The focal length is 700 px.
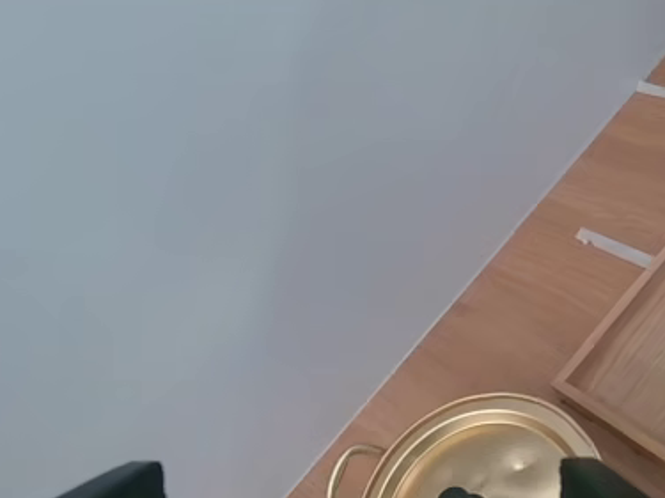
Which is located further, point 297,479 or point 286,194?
point 297,479

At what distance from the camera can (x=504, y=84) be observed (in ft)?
1.80

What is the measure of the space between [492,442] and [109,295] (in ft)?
0.83

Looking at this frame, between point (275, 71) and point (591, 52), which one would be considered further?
point (591, 52)

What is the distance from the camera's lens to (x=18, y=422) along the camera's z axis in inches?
17.44

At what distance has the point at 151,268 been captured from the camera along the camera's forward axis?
45.3 cm

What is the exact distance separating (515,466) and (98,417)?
0.890 ft

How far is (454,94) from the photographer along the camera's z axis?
1.730 feet

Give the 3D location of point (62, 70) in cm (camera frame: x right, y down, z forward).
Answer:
(-13.8, -9.2, 39.0)

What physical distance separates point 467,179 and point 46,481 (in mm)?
374

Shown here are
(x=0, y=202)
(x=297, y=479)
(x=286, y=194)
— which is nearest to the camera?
(x=0, y=202)

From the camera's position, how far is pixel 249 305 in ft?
1.64

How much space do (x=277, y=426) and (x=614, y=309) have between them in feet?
0.91

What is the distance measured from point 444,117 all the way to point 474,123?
0.03m

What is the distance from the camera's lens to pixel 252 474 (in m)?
0.56

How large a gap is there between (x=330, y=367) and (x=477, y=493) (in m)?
0.19

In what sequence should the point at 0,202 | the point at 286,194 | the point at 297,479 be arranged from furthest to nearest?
the point at 297,479 → the point at 286,194 → the point at 0,202

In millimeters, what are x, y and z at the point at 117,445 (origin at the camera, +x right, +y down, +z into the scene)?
(-145, 135, 485)

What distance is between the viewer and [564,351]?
508mm

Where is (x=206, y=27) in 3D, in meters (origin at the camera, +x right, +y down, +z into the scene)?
(-0.070, -0.125, 0.418)

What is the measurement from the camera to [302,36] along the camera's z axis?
44.9 centimetres

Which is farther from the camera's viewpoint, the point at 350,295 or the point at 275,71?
the point at 350,295

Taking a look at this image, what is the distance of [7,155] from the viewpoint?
39.0 cm
